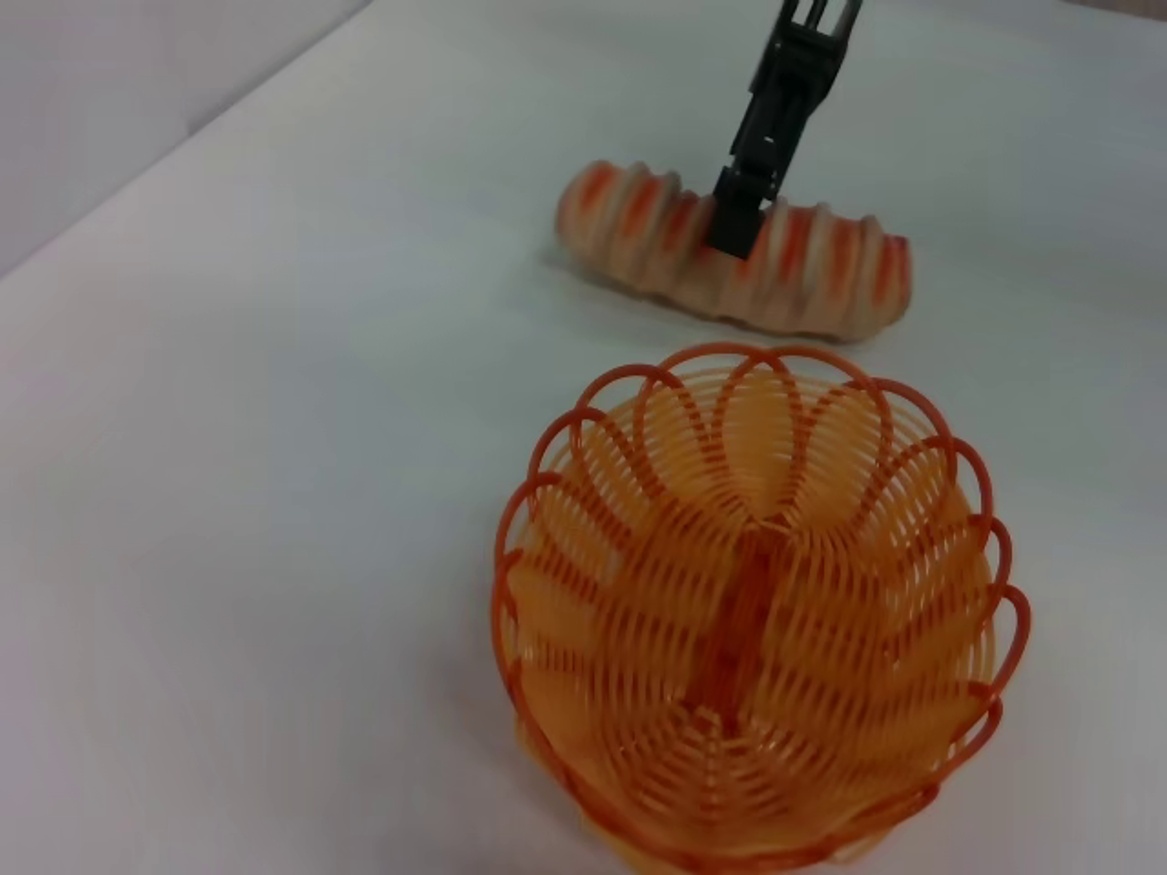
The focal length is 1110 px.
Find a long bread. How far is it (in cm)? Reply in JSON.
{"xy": [823, 272], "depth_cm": 40.0}
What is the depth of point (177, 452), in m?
0.366
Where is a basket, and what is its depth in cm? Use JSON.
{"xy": [602, 602], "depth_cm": 30.5}
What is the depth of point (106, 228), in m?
0.458
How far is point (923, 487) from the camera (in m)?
0.322
